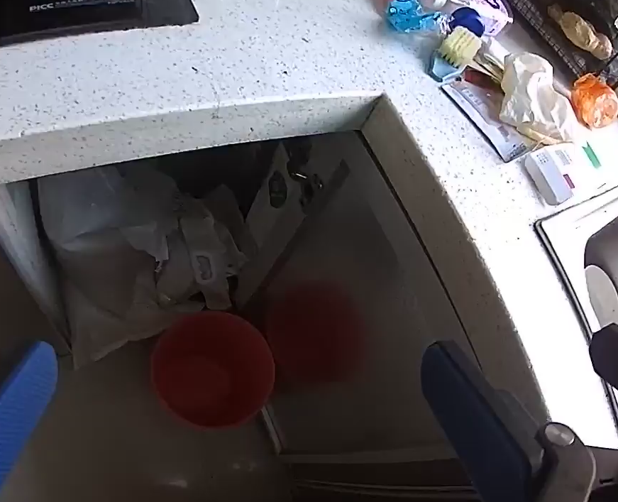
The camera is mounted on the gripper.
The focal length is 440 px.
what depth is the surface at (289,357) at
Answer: About 70.8 cm.
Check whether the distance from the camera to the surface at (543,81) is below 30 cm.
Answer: No.
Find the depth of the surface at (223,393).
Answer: About 81.3 cm.
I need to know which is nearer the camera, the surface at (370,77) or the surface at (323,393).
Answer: The surface at (370,77).
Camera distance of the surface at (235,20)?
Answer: About 33.4 cm.
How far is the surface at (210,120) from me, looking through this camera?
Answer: About 29.3 cm.
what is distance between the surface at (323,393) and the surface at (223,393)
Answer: About 26.8 cm.
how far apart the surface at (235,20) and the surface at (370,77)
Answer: About 12.7 cm.
